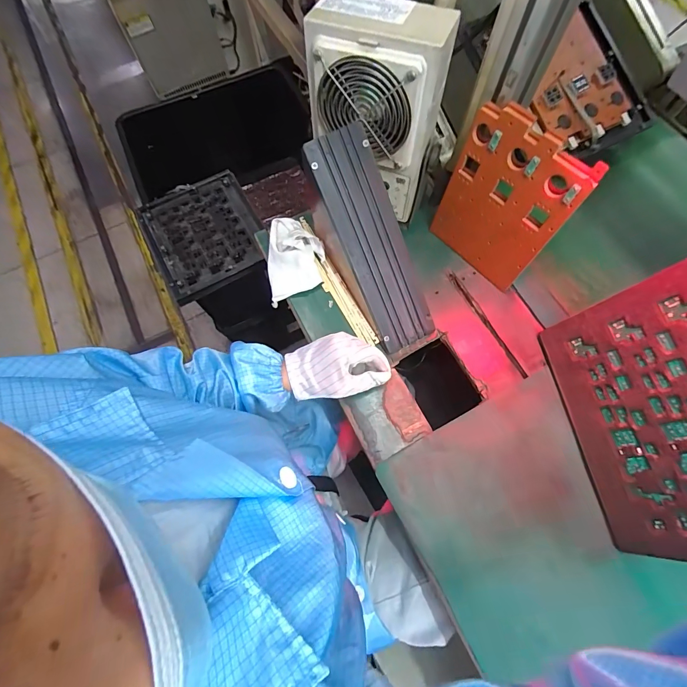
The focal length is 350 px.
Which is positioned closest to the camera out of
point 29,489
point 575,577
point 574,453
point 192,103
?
point 29,489

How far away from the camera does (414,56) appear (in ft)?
1.148

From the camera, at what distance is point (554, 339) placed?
1.513 ft

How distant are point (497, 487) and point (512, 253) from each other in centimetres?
30.1

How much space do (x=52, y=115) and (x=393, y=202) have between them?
7.734 ft

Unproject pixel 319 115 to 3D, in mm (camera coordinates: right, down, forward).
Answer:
(-30, -282, 434)

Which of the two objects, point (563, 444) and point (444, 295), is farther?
point (444, 295)

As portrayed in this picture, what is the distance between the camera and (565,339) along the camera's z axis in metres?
0.449

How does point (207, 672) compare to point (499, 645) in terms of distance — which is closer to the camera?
point (207, 672)

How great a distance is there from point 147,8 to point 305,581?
1.854 meters

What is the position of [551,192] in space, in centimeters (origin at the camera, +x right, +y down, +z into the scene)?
(23.2, -16.9, 39.3)

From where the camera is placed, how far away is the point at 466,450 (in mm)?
444

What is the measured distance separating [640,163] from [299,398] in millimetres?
704

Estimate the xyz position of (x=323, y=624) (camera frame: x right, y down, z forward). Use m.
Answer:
(-0.013, 0.181, 0.226)

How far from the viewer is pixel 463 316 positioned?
73.1 centimetres

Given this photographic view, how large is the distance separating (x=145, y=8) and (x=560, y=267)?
5.517ft

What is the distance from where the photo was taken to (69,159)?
1797 mm

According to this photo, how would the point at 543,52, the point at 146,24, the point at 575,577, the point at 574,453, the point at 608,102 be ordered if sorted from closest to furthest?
the point at 543,52, the point at 575,577, the point at 574,453, the point at 608,102, the point at 146,24

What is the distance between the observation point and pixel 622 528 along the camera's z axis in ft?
1.280

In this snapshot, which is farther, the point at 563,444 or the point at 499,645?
the point at 563,444

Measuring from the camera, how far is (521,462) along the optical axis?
43.6 cm

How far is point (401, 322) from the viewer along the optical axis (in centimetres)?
47.7

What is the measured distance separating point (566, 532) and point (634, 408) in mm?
163
